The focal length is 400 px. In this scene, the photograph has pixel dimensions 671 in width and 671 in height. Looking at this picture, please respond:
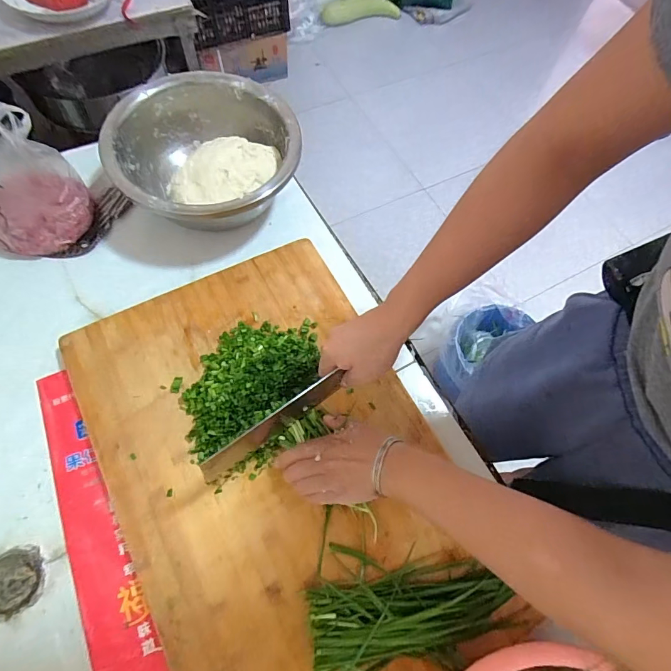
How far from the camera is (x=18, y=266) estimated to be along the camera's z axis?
23.49 inches

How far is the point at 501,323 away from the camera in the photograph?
1180 millimetres

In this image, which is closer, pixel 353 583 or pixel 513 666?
pixel 513 666

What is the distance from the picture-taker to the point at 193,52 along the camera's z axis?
93.9cm

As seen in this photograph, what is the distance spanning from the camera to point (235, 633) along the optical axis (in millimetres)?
412

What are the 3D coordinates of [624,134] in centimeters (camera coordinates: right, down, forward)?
(21.0, -14.6, 29.4)

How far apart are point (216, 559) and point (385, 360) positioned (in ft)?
0.937

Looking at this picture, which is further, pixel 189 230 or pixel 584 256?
pixel 584 256

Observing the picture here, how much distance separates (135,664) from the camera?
412 mm

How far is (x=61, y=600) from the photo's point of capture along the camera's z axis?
17.17 inches

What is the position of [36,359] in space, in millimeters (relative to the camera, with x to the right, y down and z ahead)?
(-402, 32, 543)

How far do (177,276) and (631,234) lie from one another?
1.647 meters

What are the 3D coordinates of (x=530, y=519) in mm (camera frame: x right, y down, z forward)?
(148, 139, 306)

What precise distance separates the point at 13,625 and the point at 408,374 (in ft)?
1.742

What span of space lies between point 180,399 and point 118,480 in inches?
4.35

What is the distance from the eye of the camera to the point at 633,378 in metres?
0.353

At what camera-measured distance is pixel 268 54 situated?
185.5 centimetres

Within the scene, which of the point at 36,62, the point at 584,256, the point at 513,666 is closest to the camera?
the point at 513,666

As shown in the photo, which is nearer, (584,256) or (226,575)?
(226,575)

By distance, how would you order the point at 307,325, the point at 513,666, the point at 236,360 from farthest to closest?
the point at 307,325, the point at 236,360, the point at 513,666

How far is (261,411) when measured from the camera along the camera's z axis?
0.484m

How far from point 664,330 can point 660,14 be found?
0.608ft

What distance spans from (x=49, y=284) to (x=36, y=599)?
40.1 centimetres
